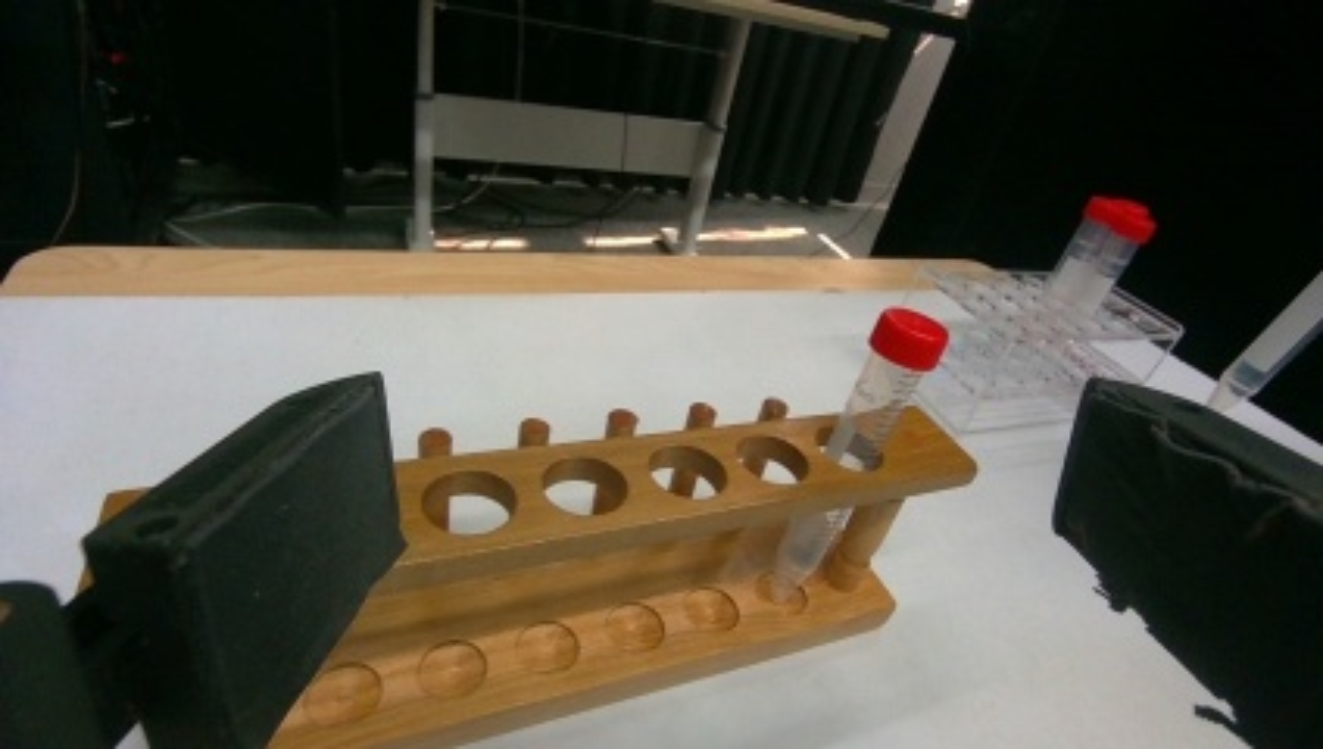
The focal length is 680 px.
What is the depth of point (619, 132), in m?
1.76
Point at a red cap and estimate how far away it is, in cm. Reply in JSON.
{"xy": [906, 338], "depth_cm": 19.3}
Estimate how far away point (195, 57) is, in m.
1.59
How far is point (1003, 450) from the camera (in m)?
0.40
